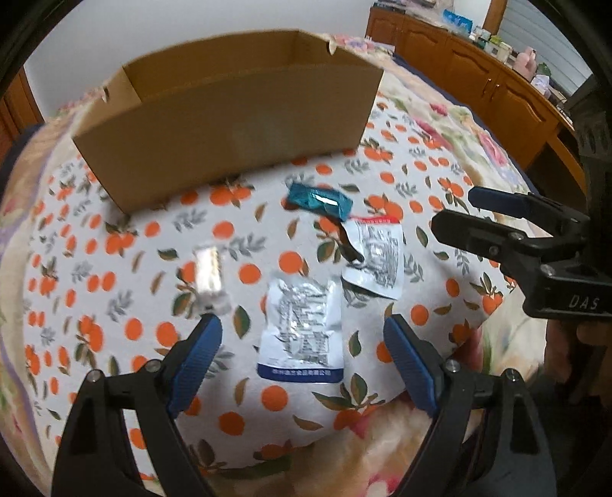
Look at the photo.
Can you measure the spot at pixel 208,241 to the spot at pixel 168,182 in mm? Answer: 79 millimetres
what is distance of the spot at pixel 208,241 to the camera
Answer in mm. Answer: 208 millimetres
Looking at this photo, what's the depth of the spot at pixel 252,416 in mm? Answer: 145 millimetres
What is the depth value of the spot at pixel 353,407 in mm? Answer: 156 millimetres
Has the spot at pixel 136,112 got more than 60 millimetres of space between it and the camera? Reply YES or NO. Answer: YES
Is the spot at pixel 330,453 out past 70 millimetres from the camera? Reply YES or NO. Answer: YES
